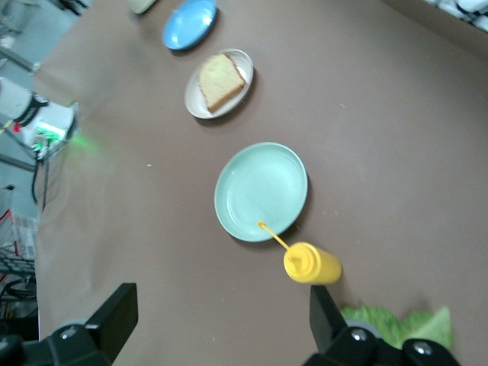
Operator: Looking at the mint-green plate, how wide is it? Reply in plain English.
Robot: From the image, the width of the mint-green plate is estimated at 19.8 centimeters.
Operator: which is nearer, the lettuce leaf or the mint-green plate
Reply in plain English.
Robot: The nearer to the camera, of the lettuce leaf and the mint-green plate, is the lettuce leaf.
